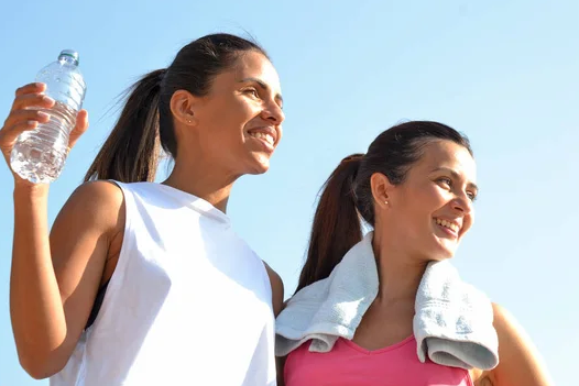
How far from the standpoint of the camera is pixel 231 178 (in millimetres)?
4727

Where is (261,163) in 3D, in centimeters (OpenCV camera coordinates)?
(-15, -15, 466)

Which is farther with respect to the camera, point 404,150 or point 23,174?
point 404,150

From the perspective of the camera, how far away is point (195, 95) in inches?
190

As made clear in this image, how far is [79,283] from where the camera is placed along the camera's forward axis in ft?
12.3

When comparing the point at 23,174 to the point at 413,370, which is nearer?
the point at 23,174

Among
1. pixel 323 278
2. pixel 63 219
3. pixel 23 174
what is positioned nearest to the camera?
pixel 23 174

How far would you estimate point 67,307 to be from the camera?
3.69 metres

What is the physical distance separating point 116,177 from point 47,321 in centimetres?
169

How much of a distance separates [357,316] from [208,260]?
85cm

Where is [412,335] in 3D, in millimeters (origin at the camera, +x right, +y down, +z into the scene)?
(600, 700, 4373)

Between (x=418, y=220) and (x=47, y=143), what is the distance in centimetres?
206

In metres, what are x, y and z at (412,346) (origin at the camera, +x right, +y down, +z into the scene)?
(0.59, 0.74, 4.32)

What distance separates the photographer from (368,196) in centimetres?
532

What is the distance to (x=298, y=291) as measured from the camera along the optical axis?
5017 millimetres

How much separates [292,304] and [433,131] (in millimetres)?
1240

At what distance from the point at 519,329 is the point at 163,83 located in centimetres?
237

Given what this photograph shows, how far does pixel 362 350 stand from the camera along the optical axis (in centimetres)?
437

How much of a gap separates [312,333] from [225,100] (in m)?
1.30

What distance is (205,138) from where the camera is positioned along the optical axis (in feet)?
15.4

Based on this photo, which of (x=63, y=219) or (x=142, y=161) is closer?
(x=63, y=219)

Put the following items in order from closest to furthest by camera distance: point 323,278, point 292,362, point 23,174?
point 23,174 < point 292,362 < point 323,278

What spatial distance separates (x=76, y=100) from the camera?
3830 millimetres
